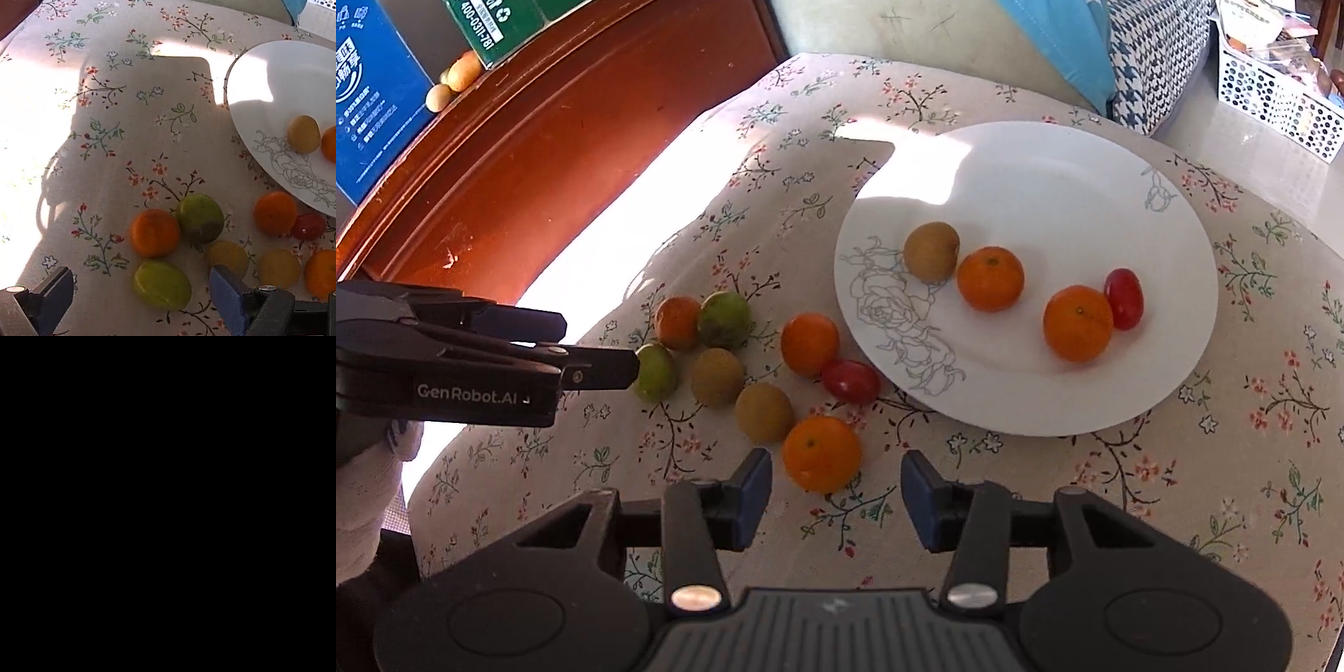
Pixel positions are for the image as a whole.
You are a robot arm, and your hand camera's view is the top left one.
Prompt: So how far away from us is the spot at x=297, y=128 in this picture? Reply in plain English.
Response: It's 25.3 centimetres away.

Prompt: So how far away from us is the spot at x=257, y=53 in this picture? Reply in plain English.
Response: It's 31.3 centimetres away.

Prompt: So how far away from us is the smooth green fruit at pixel x=162, y=282 in this picture? Reply in plain English.
Response: It's 18.7 centimetres away.

Prompt: So how far away from us is the spot at x=73, y=85 in this picture? Reply in plain English.
Response: It's 28.8 centimetres away.

Prompt: So how far away from us is the spot at x=308, y=156 in this picture? Reply in plain English.
Response: It's 26.5 centimetres away.

Prompt: So how far away from us is the spot at x=278, y=110 in this picture? Reply in plain English.
Response: It's 28.9 centimetres away.

